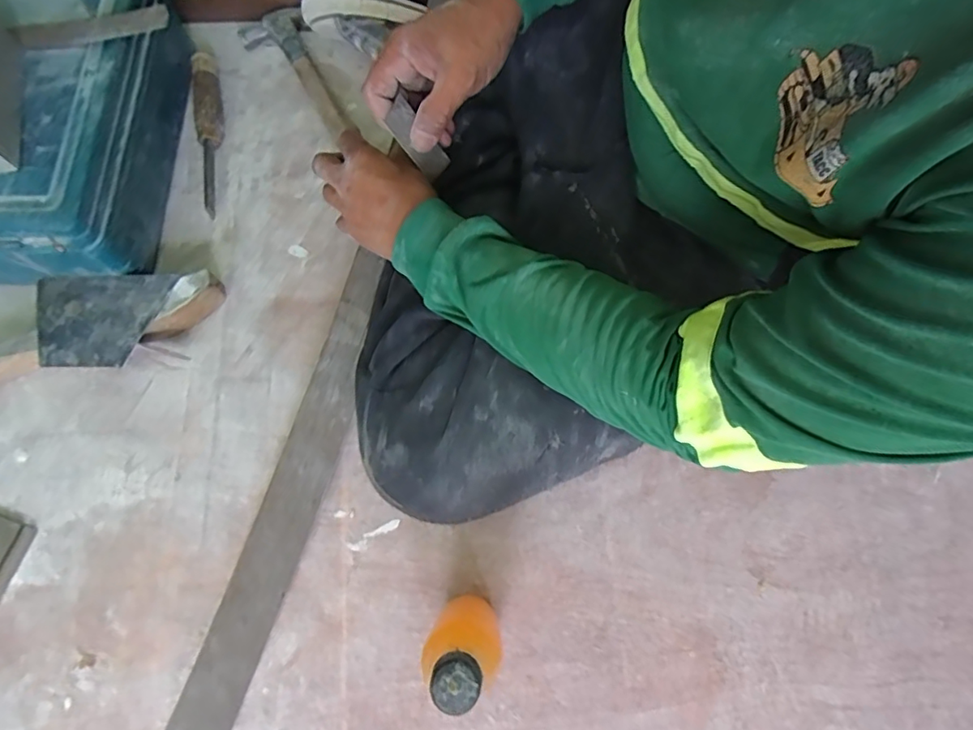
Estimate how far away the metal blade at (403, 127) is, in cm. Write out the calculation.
Endpoints: (392, 102), (439, 175)
True size: about 7.5 cm
Size in the image = sqrt((439 - 392)^2 + (175 - 102)^2) = 87 px
Focal length: about 540 px
Depth = focal length * true size / size in the image = 540 * 7.5 / 87 = 46.6 cm
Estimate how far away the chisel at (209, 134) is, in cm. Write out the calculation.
Endpoints: (200, 50), (215, 217)
True size: about 18.8 cm
Size in the image = sqrt((215 - 200)^2 + (217 - 50)^2) = 168 px
Depth = focal length * true size / size in the image = 540 * 18.8 / 168 = 60.4 cm
